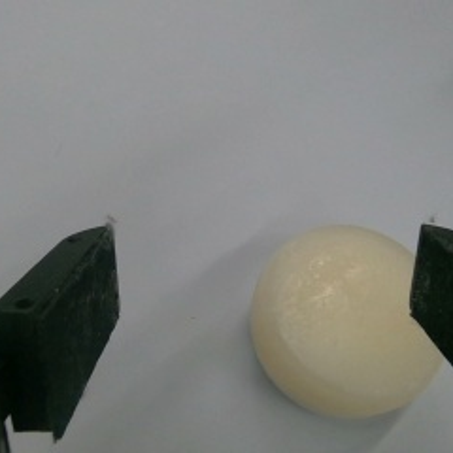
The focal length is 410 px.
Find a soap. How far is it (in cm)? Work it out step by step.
Location: (348, 355)
Edge pixels: (313, 231), (365, 417)
Apparent span = sqrt((365 - 313)^2 + (417 - 231)^2) = 193 px
Physical span: about 6.4 cm
Depth = focal length * physical span / apparent span = 410 * 6.4 / 193 = 13.6 cm
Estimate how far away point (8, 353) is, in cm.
6.5
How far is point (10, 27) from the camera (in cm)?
26.1
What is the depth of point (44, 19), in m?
0.268
